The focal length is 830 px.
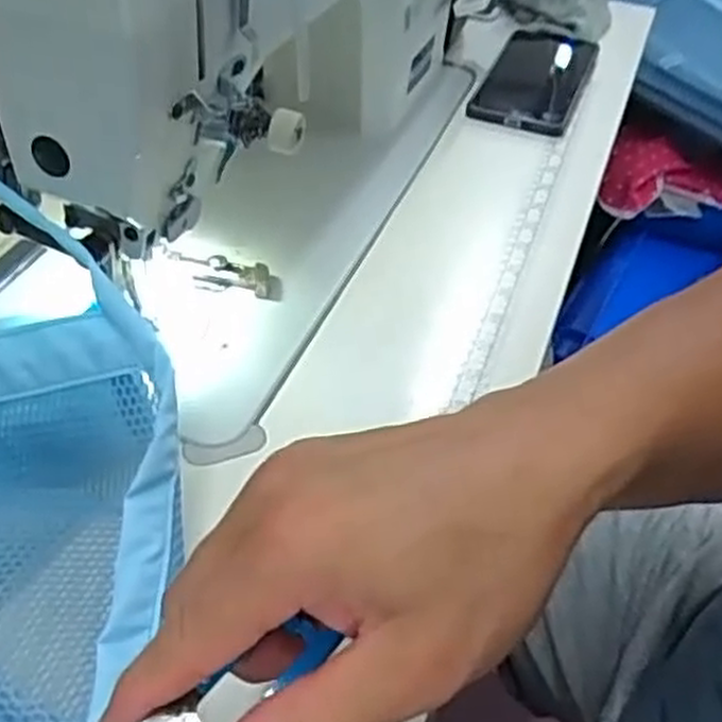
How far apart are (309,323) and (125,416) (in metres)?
0.15

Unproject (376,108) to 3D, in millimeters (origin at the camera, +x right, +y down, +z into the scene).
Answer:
(11, -193, 627)

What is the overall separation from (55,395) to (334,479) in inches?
6.62

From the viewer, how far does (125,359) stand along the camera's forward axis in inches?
13.39

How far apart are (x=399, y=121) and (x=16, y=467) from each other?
0.43 m

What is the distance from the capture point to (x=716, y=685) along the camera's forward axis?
0.40 meters

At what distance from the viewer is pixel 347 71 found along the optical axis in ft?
1.80

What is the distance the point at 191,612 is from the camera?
23.0 centimetres

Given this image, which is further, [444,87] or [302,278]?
[444,87]

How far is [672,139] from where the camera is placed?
1.08 meters

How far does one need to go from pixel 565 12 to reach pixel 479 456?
66.9 cm

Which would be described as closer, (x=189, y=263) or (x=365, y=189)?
(x=189, y=263)

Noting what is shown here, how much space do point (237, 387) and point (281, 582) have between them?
221 millimetres

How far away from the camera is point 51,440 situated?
0.35m

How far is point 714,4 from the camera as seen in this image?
1163mm

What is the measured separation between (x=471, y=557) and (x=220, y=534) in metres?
0.07

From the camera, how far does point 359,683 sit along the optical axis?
0.22 metres

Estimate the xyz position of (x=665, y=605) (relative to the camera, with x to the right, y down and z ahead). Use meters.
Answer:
(0.181, 0.147, 0.534)

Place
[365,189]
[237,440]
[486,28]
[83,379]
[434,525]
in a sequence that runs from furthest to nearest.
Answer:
1. [486,28]
2. [365,189]
3. [237,440]
4. [83,379]
5. [434,525]

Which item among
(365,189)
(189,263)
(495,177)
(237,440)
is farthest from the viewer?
(495,177)

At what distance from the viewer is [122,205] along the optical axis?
379 mm

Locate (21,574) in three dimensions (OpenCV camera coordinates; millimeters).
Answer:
(-139, 87, 330)

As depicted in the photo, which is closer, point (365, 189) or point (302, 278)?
point (302, 278)
